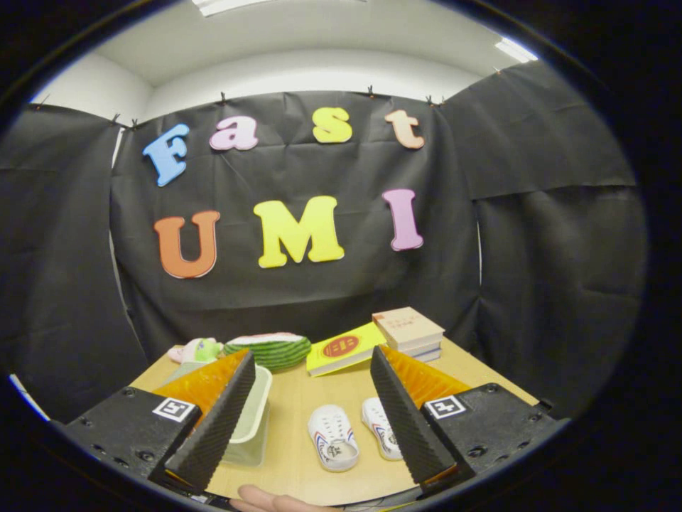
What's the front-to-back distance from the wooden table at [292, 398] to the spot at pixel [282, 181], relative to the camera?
approx. 415 mm
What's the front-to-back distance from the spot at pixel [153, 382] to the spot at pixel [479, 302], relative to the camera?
approx. 631 mm
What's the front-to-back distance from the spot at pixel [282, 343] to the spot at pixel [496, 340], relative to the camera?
approx. 224 mm
